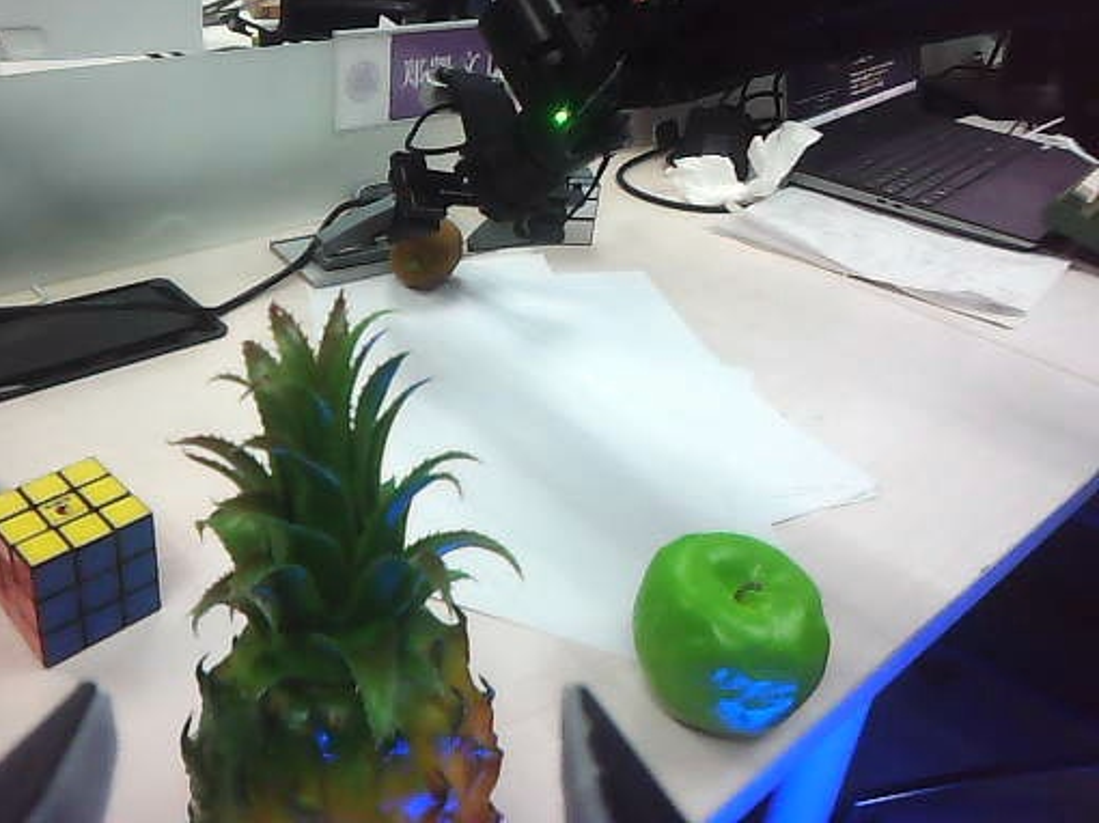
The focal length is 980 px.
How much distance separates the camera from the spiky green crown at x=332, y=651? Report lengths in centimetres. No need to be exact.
Seen from the camera, the spiky green crown at x=332, y=651 lies at a depth of 26 centimetres.
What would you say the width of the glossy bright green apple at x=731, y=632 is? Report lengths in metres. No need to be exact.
To fit around the glossy bright green apple at x=731, y=632, the fingers should spread 0.08 metres.
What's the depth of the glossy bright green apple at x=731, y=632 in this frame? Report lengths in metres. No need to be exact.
The glossy bright green apple at x=731, y=632 lies at roughly 0.39 metres from the camera.
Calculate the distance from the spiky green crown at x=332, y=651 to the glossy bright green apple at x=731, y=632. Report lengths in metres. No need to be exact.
The vector from the spiky green crown at x=332, y=651 to the glossy bright green apple at x=731, y=632 has a length of 0.20 metres.
